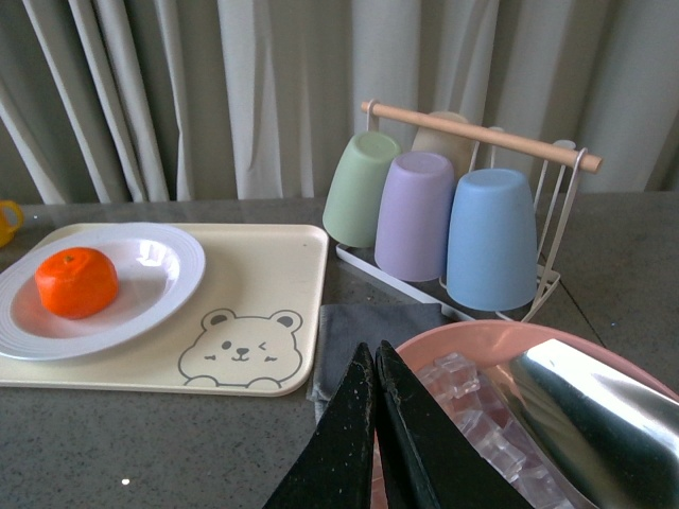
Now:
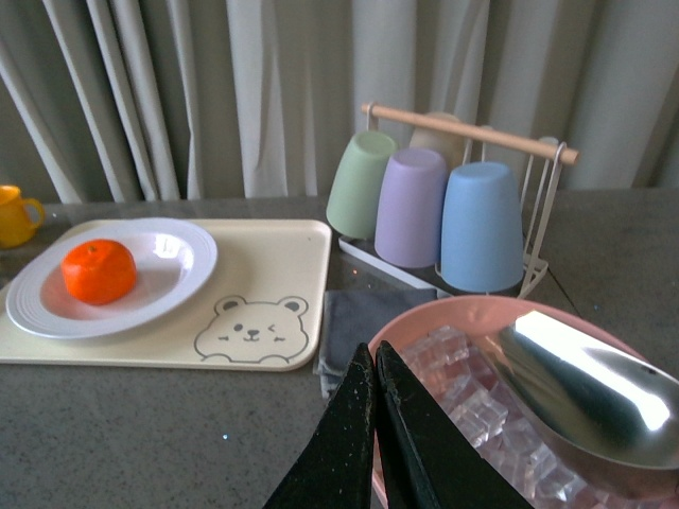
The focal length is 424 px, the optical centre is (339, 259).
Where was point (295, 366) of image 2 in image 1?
[287, 391]
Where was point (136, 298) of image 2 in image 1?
[117, 311]
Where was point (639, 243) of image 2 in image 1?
[655, 252]
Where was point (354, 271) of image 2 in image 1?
[353, 282]
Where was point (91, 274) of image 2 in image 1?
[67, 286]
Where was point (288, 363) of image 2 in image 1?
[279, 387]
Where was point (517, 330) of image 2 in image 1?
[531, 358]
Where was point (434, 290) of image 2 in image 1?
[438, 304]
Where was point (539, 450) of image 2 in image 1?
[562, 505]
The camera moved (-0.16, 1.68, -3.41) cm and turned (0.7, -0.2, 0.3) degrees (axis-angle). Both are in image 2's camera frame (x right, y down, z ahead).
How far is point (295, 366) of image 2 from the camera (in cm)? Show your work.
Same point in image 1: (287, 391)
Lens distortion: small
With the camera's turn undone = (287, 391) rotated by (-0.7, 0.2, -0.3) degrees = (289, 397)
Shift in y = 397 - 366 = 31 px
Pixels from centre = 397 - 259 = 138 px
Depth = (focal length * move down - pixels from centre * move ahead) / shift = (424 * 1.68 - 138 * (-3.41)) / 31 = (712.32 - (-470.58)) / 31 = 1182.9 / 31 = 38.2 cm
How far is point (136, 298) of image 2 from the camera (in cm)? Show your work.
Same point in image 1: (117, 311)
Lens distortion: small
With the camera's turn undone = (117, 311) rotated by (-0.7, 0.2, -0.3) degrees = (119, 317)
Shift in y = 317 - 298 = 19 px
Pixels from centre = 317 - 259 = 58 px
Depth = (focal length * move down - pixels from centre * move ahead) / shift = (424 * 1.68 - 58 * (-3.41)) / 19 = (712.32 - (-197.78)) / 19 = 910.1 / 19 = 47.9 cm
